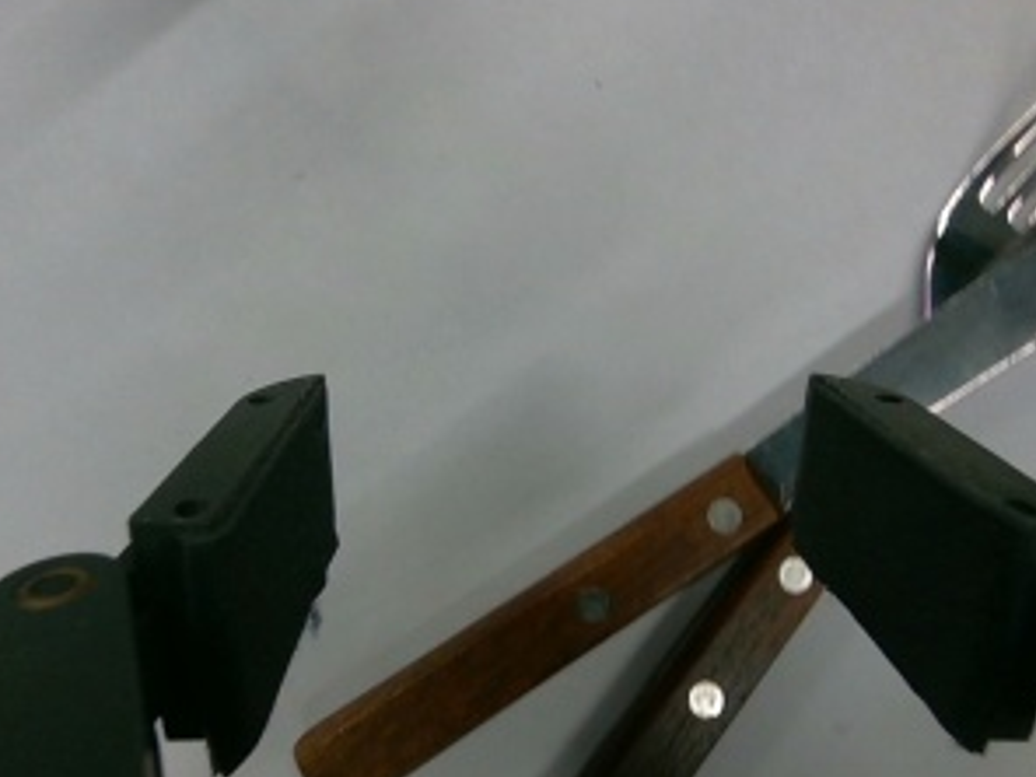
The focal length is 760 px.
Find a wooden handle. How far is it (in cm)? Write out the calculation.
Pixel: (372, 743)
Edges: (512, 598), (558, 668)
Size in the image = √((558 − 512)² + (668 − 598)²) = 84 px
True size ≈ 1.4 cm
Distance = focal length × true size / size in the image = 760 × 1.4 / 84 = 12.7 cm
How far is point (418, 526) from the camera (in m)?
0.143
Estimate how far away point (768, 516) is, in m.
0.131
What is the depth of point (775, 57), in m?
0.142
